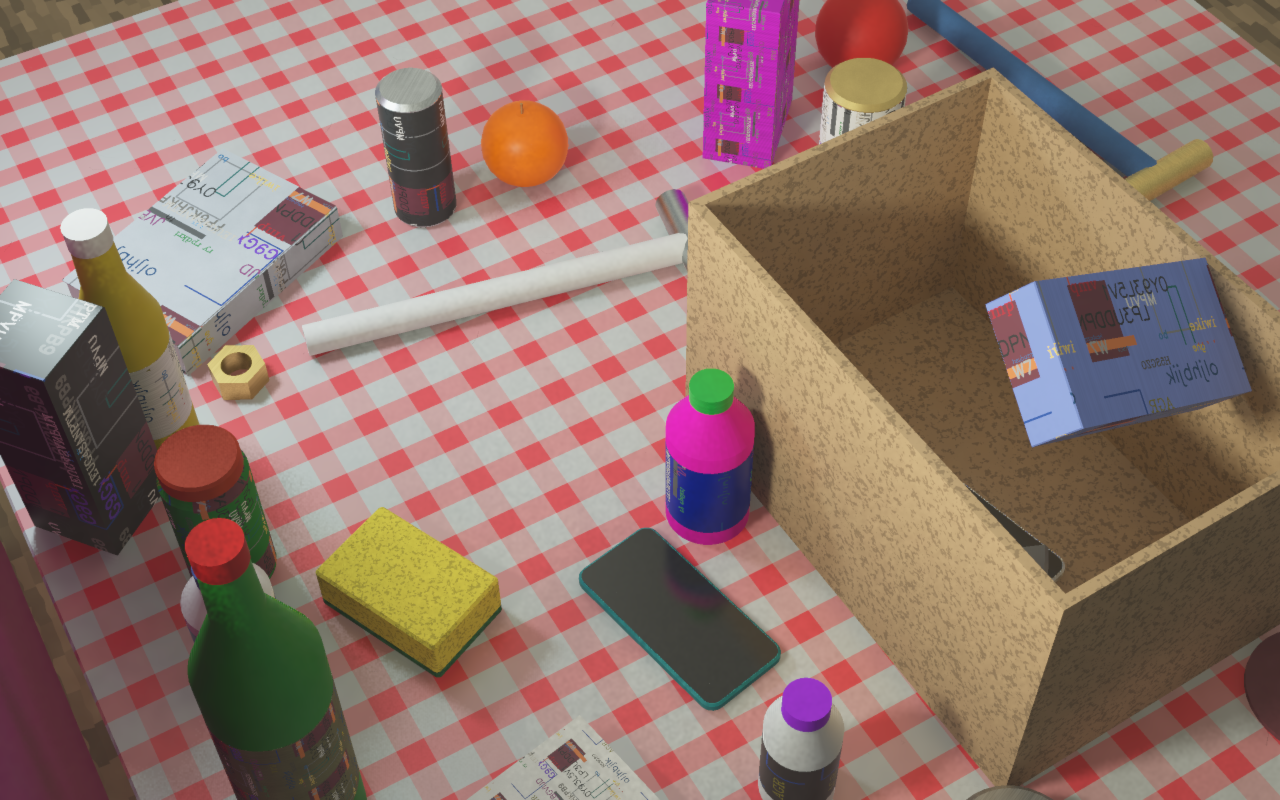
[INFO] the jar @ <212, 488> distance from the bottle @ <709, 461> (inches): 12.9
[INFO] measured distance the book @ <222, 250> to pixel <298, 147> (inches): 6.7
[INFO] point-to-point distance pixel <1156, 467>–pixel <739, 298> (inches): 13.7
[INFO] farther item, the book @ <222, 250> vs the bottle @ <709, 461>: book
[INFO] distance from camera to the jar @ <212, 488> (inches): 43.9
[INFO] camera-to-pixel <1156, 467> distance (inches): 49.3
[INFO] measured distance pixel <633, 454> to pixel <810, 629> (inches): 7.8
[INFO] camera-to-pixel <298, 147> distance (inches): 59.7
